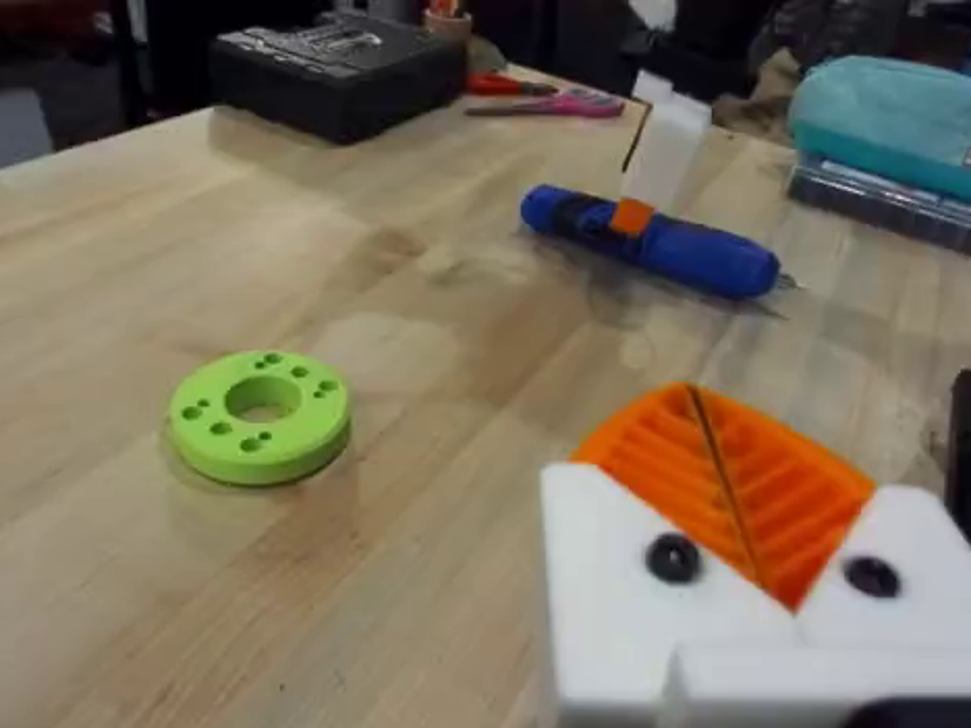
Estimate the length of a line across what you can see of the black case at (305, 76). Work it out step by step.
Actual size ≈ 26.4 cm
Endpoints: (212, 76), (465, 76)
Size in the image = 465 - 212 = 253 px
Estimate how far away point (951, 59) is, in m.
1.59
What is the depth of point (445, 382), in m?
0.45
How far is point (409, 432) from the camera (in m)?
0.41
